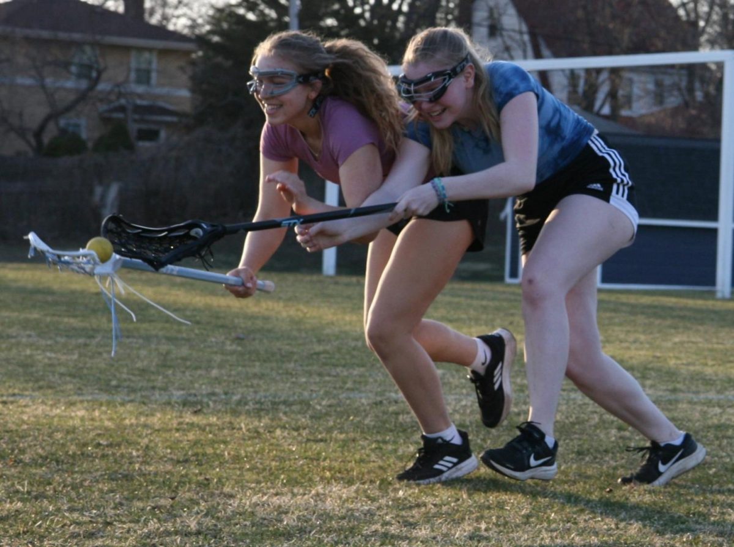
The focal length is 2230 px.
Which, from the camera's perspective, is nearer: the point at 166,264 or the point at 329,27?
the point at 166,264

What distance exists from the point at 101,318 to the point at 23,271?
14423 millimetres

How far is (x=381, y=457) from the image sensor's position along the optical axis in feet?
29.3

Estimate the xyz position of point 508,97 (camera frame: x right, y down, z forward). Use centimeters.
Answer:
(47, -59, 741)

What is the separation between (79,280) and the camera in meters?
30.1

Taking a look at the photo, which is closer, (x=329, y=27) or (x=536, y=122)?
(x=536, y=122)

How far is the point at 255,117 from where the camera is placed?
211 feet

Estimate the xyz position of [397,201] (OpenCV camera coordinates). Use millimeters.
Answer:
(100, -232, 7215)

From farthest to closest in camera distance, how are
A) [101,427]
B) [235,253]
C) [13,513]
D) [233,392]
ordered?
[235,253], [233,392], [101,427], [13,513]

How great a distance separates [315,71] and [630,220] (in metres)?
1.23

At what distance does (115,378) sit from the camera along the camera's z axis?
13148 millimetres

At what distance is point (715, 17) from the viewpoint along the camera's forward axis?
64812 mm

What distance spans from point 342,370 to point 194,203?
47.3m

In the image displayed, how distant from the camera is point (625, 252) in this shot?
38469mm

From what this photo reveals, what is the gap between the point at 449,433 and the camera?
8.36 m

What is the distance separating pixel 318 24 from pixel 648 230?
26614 millimetres

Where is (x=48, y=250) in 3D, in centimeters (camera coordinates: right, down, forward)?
(-93, -7, 649)

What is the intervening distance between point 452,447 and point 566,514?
3.96 feet

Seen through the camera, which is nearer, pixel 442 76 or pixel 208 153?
pixel 442 76

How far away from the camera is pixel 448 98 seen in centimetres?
739

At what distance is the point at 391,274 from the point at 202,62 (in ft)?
197

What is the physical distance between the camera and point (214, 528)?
6.50 meters

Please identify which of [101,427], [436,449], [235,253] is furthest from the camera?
[235,253]
